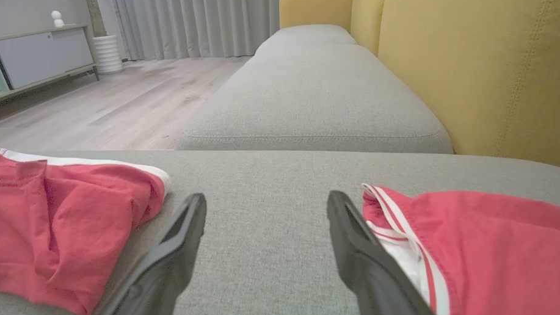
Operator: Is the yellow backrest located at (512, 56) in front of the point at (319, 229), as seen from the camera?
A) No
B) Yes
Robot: A
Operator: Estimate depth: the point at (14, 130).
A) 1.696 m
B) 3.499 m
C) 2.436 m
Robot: A
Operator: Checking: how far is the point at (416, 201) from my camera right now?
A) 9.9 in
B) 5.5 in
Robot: A
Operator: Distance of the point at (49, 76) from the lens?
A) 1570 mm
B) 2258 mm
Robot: B
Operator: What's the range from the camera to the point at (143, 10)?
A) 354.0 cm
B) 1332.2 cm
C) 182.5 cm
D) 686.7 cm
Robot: A
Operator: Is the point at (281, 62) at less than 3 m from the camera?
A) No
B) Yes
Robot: B
